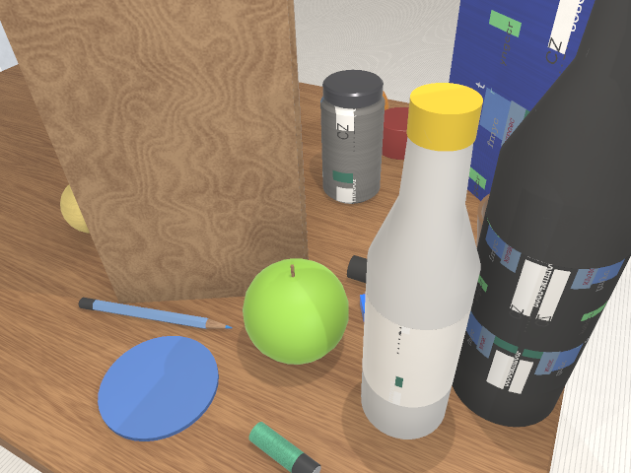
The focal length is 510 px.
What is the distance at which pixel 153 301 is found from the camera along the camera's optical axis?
44.4 centimetres

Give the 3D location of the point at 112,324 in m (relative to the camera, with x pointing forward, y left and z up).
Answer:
(0.427, 0.170, -0.074)

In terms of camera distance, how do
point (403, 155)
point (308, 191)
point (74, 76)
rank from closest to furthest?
point (74, 76), point (308, 191), point (403, 155)

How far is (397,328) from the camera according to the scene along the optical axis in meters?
0.273

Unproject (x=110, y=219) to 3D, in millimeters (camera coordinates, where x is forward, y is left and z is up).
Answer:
(384, 154, 13)

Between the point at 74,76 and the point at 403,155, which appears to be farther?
the point at 403,155

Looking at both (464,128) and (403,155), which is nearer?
(464,128)

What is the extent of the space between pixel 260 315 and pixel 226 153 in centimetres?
11.5

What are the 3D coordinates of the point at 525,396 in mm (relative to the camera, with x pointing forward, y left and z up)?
(322, -133, -101)

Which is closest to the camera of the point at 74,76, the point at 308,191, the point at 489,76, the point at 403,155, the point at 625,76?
the point at 625,76

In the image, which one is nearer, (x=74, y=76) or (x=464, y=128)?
(x=464, y=128)

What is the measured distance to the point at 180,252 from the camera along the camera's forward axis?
1.344ft

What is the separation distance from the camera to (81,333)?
421mm

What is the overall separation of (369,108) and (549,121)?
25.7 centimetres

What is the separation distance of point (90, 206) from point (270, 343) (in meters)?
0.167

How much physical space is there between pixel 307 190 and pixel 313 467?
1.033 feet

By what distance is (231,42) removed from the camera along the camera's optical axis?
0.996ft

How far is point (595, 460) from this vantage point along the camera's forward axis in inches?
43.98

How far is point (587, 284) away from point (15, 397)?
0.390m

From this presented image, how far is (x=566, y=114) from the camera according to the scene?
223 millimetres

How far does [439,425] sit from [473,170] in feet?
0.927

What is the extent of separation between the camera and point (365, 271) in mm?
440

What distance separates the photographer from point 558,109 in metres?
0.227
